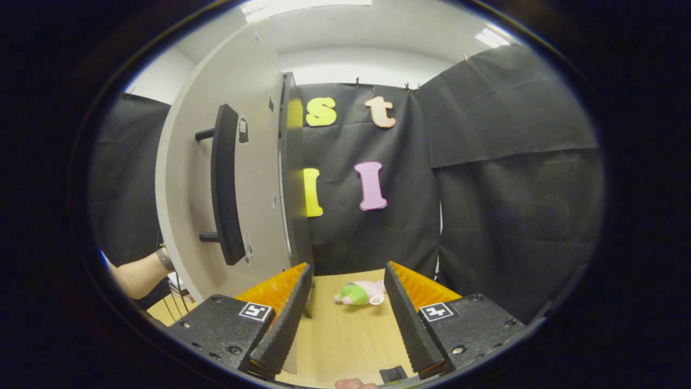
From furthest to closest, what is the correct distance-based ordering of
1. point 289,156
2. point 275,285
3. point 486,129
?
point 486,129, point 289,156, point 275,285

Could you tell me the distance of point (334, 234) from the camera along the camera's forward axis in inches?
38.27

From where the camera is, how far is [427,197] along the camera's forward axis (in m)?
0.973

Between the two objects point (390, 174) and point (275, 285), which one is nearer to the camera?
point (275, 285)

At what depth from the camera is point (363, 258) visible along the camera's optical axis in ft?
3.266

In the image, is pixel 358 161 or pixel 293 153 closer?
pixel 293 153

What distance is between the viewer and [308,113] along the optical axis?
0.945 meters

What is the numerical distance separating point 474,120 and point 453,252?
33.96 inches

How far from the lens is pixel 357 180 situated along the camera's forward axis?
3.203 feet

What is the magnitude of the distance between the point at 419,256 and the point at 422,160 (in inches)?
27.19

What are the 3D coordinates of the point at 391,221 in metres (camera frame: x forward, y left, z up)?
(0.988, -0.263, -0.152)

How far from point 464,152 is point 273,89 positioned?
890mm

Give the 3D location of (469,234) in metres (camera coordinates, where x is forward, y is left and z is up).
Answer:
(0.773, -0.682, -0.229)

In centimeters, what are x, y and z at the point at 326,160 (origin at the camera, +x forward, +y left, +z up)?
(97.9, 11.6, 25.2)

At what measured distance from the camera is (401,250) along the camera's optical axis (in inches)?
39.40

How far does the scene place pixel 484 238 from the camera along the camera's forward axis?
2.213 feet

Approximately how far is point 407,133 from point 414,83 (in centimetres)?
55.5

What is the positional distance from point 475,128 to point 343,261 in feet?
3.651

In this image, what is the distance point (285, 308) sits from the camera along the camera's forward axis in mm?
75

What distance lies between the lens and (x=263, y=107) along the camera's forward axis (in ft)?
0.909

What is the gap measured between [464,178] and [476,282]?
0.692 metres

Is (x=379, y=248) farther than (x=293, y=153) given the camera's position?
Yes

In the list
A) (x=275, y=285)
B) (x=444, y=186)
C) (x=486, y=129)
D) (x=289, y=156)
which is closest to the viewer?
(x=275, y=285)
